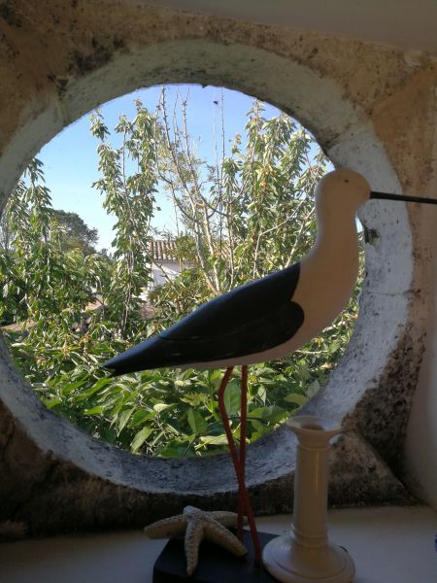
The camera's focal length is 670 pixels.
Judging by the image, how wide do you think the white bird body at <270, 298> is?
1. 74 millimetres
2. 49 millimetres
1
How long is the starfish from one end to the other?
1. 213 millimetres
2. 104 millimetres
2
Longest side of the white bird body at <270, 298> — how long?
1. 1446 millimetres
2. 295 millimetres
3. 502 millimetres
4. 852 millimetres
2
